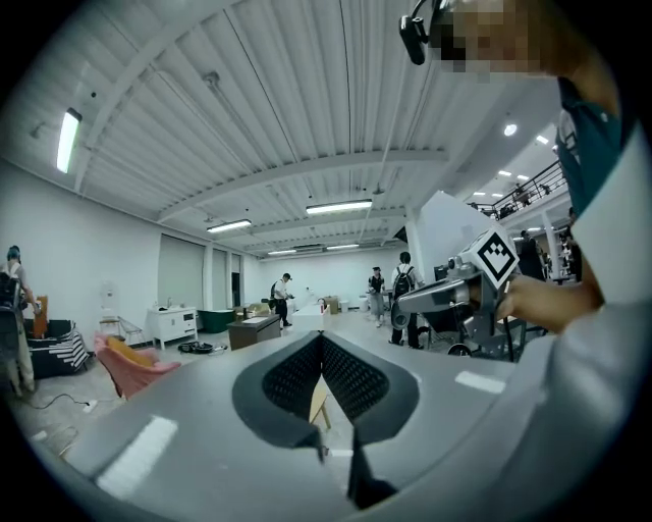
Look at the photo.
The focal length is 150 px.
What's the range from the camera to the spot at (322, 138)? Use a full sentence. The spot at (322, 138) sits 154cm from the camera.
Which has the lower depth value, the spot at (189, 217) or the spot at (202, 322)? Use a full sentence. When the spot at (189, 217) and the spot at (202, 322) are compared by distance to the camera, the closer is the spot at (189, 217).
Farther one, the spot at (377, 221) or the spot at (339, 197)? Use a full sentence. Depth comparison of the spot at (377, 221) and the spot at (339, 197): the farther is the spot at (377, 221).
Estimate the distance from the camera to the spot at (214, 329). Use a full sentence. From the lens, the spot at (214, 329) is about 342cm away.
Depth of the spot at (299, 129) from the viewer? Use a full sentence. Relative to the camera, the spot at (299, 129) sits at a depth of 140cm.
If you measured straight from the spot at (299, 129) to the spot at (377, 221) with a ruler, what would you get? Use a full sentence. In the real scene, the spot at (299, 129) and the spot at (377, 221) are separated by 332cm, point to point.
